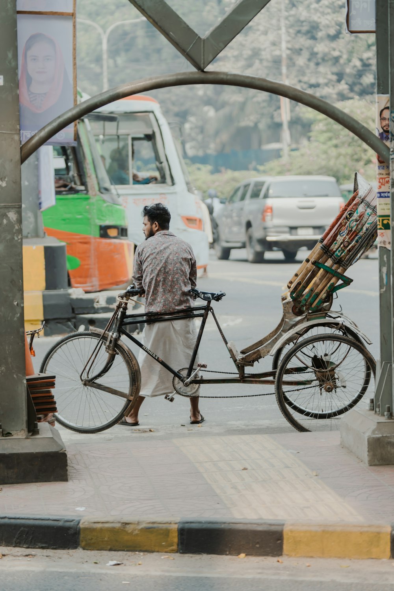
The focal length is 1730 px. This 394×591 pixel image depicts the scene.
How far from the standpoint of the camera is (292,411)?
13.1 m

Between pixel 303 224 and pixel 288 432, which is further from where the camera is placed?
pixel 303 224

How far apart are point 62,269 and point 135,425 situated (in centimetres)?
811

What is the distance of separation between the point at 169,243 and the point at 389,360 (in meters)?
2.80

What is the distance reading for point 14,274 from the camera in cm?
939

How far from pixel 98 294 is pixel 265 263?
2207 cm

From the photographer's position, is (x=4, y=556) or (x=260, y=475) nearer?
(x=4, y=556)

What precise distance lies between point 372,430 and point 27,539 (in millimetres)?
2487

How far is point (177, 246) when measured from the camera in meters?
12.6

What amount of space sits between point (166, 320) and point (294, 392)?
3.44 ft

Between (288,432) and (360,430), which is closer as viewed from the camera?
(360,430)

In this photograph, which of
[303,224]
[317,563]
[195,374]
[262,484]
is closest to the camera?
[317,563]

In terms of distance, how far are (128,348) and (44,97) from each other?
282cm

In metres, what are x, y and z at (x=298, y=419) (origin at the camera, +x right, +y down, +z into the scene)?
(0.74, 0.90, 12.70)

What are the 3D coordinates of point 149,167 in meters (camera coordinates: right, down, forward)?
(-0.86, -2.32, 31.45)

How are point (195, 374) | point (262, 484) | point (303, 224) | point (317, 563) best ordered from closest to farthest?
1. point (317, 563)
2. point (262, 484)
3. point (195, 374)
4. point (303, 224)

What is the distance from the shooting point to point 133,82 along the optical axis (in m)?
9.73

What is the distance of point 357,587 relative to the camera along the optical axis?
7.28m

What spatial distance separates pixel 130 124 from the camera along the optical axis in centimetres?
2909

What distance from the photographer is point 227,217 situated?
152 ft

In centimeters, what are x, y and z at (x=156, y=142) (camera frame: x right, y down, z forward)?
(-68, -259, 2936)

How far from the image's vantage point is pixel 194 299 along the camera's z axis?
42.3ft

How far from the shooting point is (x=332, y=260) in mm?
12258
